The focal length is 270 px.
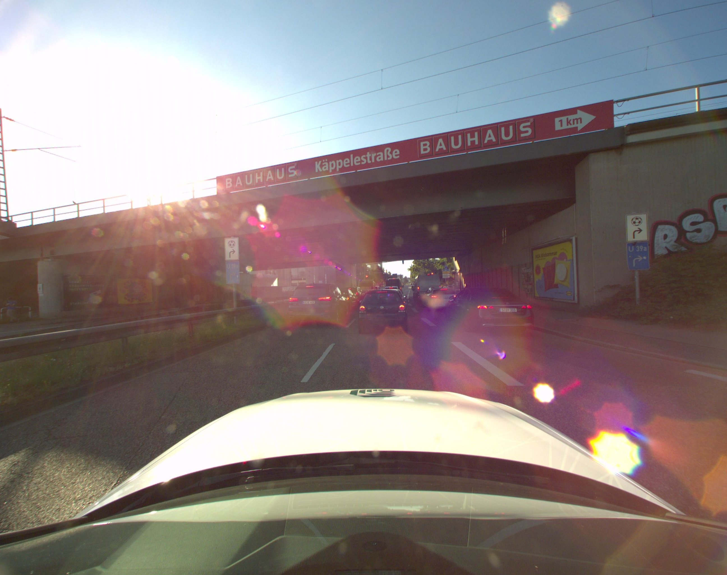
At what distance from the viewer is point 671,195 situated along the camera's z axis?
9.62 meters

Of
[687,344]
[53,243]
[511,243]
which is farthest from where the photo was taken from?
[53,243]

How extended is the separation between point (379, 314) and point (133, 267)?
102 ft

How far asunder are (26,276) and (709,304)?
64.5 meters

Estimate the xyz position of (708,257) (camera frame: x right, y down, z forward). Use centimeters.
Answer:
(993, -81, 795)

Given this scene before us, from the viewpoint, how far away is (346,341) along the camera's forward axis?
25.1ft

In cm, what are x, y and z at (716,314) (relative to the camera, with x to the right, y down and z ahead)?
(848, 68, 663)

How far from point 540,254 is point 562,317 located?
5001 mm

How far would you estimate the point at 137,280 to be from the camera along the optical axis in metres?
28.0

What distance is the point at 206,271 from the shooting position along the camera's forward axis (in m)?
37.8

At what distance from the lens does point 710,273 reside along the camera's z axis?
27.5 ft

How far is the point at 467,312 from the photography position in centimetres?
899

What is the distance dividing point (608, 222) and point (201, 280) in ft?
136

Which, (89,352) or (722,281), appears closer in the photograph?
(89,352)

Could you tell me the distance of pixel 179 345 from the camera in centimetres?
677

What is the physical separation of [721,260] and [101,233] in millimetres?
33311

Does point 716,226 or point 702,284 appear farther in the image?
point 716,226

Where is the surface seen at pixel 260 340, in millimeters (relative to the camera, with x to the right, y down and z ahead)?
(-3249, 1629, 8207)

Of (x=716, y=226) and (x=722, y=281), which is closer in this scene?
(x=722, y=281)

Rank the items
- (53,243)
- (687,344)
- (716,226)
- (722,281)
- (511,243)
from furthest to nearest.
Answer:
(53,243) → (511,243) → (716,226) → (722,281) → (687,344)

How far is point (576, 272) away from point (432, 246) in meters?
15.1

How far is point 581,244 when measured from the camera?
1093cm

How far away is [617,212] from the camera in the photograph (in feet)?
32.9
